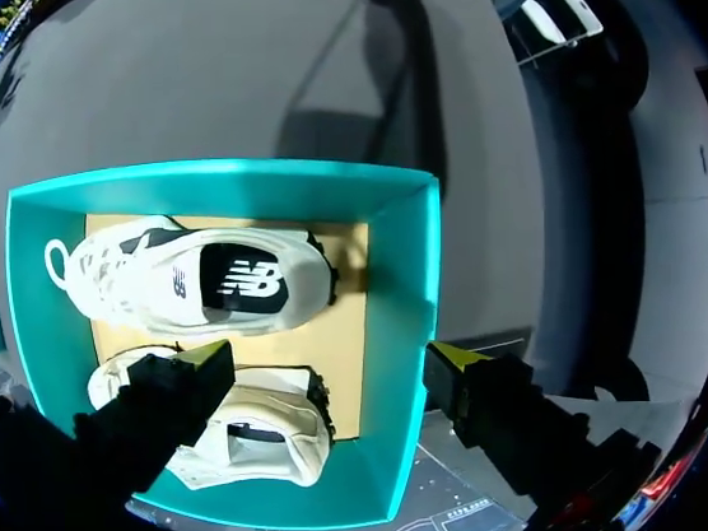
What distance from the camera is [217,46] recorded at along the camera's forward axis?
8.97 inches

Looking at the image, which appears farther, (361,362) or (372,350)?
(361,362)

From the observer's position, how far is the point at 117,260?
15.8 cm

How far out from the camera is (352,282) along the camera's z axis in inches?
10.94

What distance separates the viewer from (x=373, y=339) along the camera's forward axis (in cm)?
25.3

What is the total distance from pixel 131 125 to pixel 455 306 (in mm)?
470

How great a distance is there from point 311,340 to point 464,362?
20.8 centimetres

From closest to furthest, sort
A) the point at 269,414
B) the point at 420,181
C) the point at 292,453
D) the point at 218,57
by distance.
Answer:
the point at 420,181
the point at 292,453
the point at 269,414
the point at 218,57

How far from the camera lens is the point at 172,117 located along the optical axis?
0.753 ft

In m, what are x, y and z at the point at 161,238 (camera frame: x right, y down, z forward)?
(-0.147, -0.018, 0.168)

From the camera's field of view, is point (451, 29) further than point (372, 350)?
Yes

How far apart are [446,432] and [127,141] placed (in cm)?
51.0

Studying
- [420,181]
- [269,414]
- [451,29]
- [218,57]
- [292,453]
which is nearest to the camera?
[420,181]

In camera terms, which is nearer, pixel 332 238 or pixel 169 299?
pixel 169 299

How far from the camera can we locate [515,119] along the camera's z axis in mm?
316

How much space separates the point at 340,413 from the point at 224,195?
0.263 m

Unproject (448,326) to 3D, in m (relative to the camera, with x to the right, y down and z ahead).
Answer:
(0.117, 0.076, 0.314)

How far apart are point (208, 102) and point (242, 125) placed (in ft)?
0.194

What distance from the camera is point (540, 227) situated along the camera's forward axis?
337 millimetres

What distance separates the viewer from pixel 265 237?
0.558 ft

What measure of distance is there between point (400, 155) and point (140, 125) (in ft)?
1.069

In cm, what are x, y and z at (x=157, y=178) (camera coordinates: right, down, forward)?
(-11.5, -4.9, 12.2)

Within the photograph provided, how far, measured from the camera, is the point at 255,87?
0.808ft
